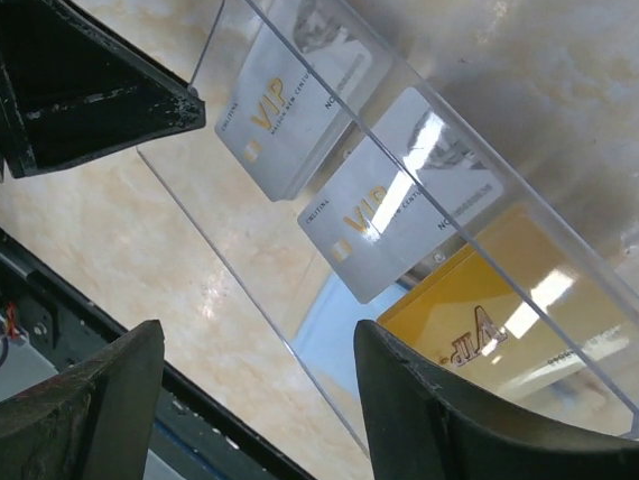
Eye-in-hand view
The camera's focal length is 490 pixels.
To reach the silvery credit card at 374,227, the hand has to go right.
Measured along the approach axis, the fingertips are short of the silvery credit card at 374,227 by 7.0 cm.
